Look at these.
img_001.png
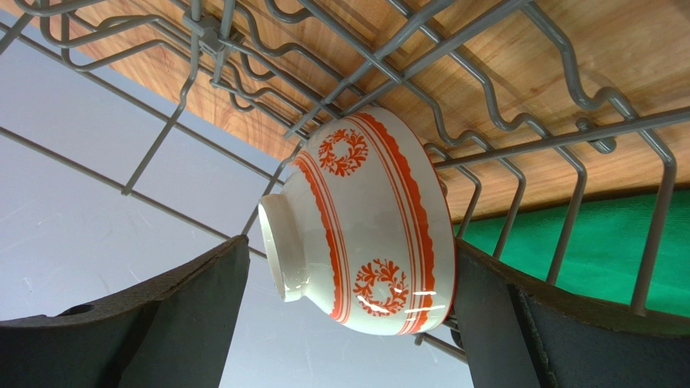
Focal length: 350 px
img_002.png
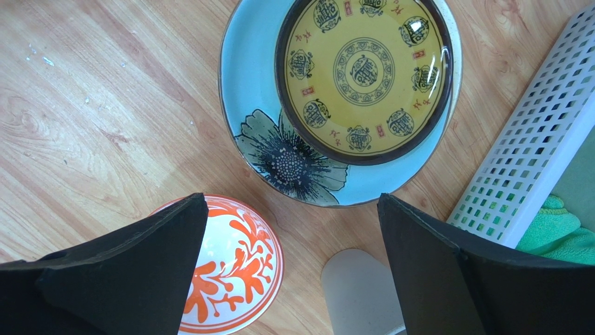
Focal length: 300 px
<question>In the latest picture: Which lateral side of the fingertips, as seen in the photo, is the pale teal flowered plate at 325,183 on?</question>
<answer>Right</answer>
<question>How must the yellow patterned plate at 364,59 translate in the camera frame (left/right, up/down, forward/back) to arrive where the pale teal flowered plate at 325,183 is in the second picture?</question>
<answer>3.1 centimeters left, then 10.2 centimeters down, then 0.8 centimeters forward</answer>
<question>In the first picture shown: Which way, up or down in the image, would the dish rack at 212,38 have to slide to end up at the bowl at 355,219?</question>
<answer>Down</answer>
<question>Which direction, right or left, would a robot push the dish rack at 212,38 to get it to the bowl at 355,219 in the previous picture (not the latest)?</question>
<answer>Right</answer>
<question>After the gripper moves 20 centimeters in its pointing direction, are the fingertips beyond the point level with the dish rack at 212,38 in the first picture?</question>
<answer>Yes</answer>
